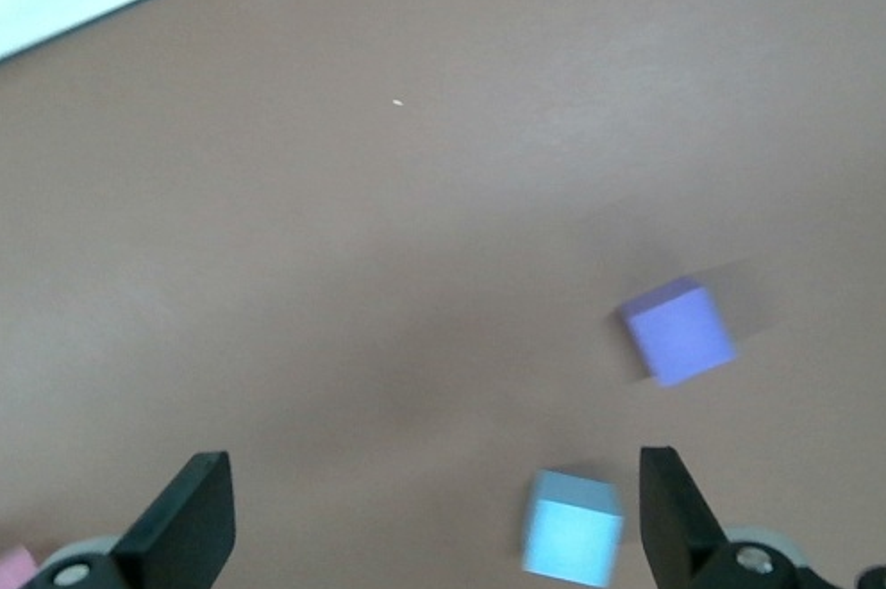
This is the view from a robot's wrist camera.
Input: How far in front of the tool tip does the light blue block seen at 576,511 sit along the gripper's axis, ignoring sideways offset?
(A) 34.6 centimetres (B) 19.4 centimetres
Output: A
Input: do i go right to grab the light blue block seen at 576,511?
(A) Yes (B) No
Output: A
